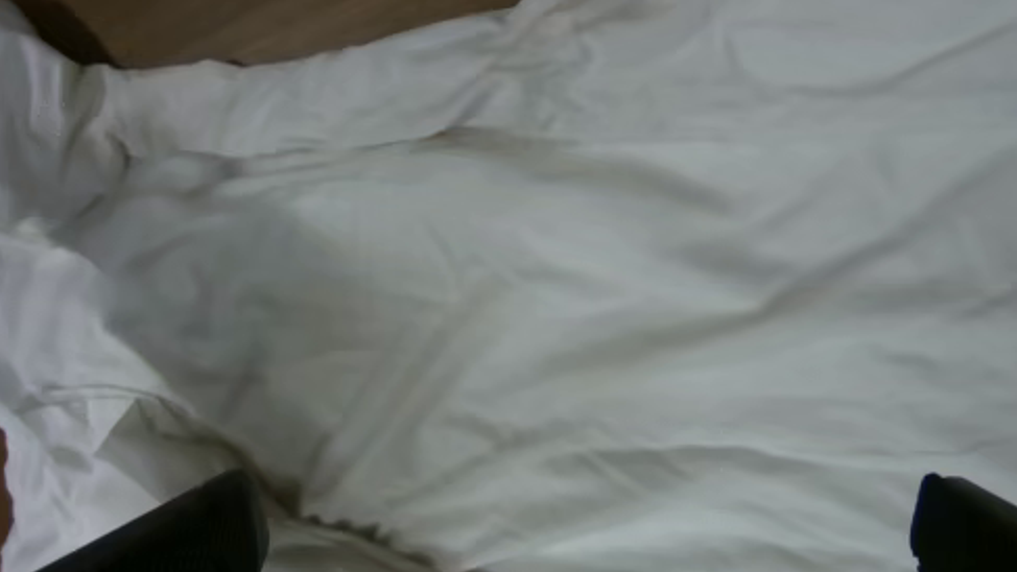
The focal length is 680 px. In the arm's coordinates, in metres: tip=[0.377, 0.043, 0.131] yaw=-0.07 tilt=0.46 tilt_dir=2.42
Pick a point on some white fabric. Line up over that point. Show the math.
White fabric: at (719, 241)
Spot straight below the gripper: (761, 299)
Error right in the picture ~ -0.014 m
Error up in the picture ~ 0.019 m
Picture right, in the arm's axes = (cos(yaw), sin(yaw)) = (cos(-0.07), sin(-0.07)) = (0.998, -0.070)
Picture up, in the arm's axes = (-sin(yaw), cos(yaw)) = (0.070, 0.998)
Move = error right * picture right + error up * picture up = -0.014 * (0.998, -0.070) + 0.019 * (0.070, 0.998) = (-0.013, 0.020) m
Target = tip + move = (0.377, 0.043) + (-0.013, 0.020) = (0.364, 0.063) m
Length of the move = sqrt((-0.013)**2 + 0.020**2) = 0.024 m
Lined up to begin with (within 0.02 m)? 0.024 >= 0.02, so no
